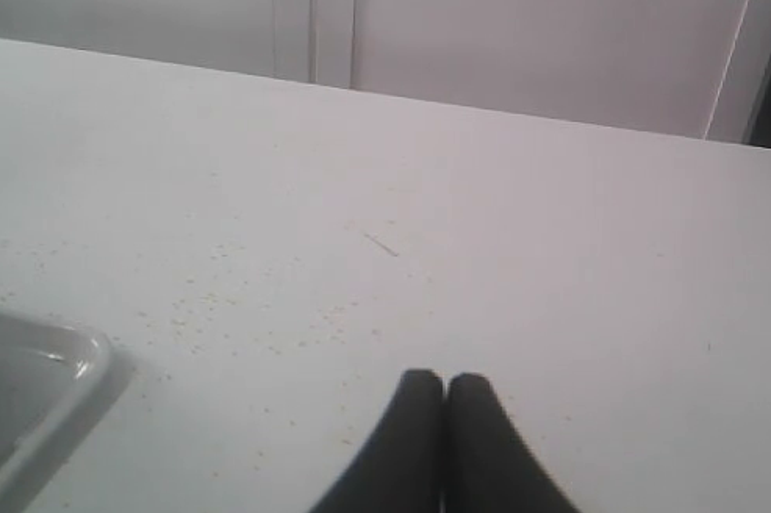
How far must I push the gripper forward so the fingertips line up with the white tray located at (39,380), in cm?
22.1
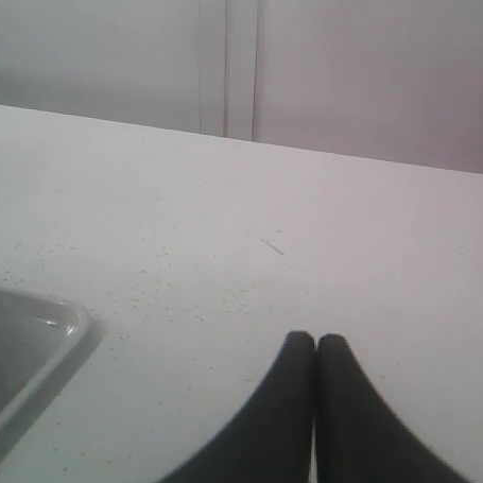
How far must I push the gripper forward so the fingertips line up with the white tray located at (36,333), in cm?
22.5
